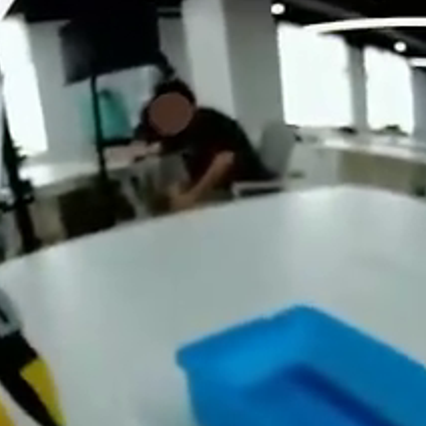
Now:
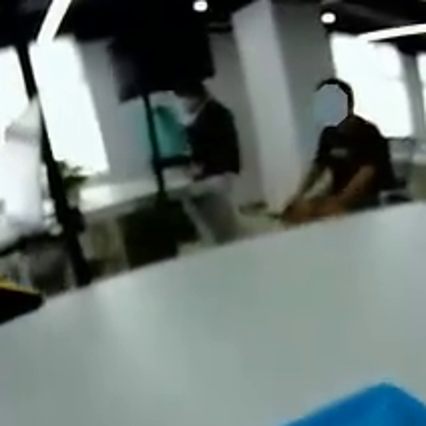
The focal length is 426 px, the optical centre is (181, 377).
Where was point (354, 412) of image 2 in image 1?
[279, 324]
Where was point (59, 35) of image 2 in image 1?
[9, 15]
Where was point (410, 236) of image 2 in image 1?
[337, 211]
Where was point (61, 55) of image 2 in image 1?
[10, 35]
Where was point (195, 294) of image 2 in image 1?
[141, 255]
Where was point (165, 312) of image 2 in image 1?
[115, 269]
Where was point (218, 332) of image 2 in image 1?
[163, 283]
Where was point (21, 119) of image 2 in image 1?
out of view
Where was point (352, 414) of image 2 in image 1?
[278, 326]
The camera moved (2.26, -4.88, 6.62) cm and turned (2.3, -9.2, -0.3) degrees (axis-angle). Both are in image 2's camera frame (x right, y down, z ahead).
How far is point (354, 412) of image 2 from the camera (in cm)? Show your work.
In image 1: (279, 324)
Lens distortion: too large to triangulate
Estimated depth ≈ 23.9 cm
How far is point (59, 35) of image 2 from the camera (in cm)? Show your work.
In image 1: (9, 15)
Lens distortion: too large to triangulate
Estimated depth ≈ 304.1 cm
